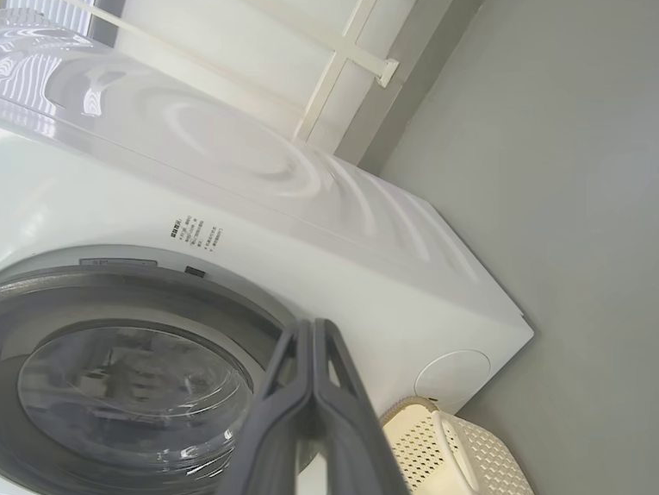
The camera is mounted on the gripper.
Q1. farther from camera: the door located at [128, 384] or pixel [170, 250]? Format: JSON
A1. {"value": "door located at [128, 384]"}

